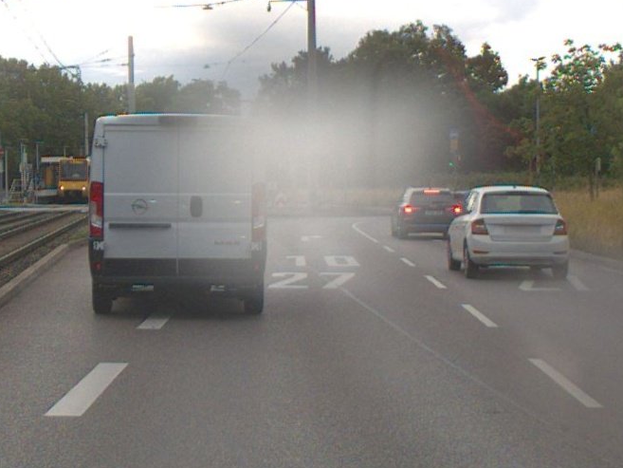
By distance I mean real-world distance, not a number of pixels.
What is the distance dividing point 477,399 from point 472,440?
1.55 meters

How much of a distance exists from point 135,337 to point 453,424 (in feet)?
17.5

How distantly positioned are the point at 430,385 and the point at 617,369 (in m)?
1.76

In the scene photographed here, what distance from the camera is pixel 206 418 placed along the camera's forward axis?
9465mm

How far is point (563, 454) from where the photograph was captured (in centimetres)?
837

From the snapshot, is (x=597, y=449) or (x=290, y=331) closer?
(x=597, y=449)

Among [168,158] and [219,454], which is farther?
[168,158]

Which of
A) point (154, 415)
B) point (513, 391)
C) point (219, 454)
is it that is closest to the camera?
point (219, 454)

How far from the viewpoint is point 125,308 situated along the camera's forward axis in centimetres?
1682

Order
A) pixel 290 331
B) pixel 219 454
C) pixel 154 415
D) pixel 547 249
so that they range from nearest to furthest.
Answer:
pixel 219 454 < pixel 154 415 < pixel 290 331 < pixel 547 249

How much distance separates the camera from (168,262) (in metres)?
16.6

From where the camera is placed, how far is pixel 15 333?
46.6ft

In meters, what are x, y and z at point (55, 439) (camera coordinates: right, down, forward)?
(-1.44, 1.10, 8.57)

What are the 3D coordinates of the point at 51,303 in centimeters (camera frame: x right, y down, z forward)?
(-302, 76, 1762)

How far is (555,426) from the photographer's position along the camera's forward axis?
9305mm

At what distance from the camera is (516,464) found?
8.05 m

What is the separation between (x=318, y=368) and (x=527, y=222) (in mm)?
13001

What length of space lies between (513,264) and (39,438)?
17.7m

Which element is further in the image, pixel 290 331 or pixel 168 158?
pixel 168 158

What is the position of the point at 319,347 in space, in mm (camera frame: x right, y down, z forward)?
(61, 937, 13378)

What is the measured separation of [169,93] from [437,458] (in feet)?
29.5

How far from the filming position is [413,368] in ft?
39.5

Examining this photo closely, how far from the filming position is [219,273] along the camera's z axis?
16517 mm
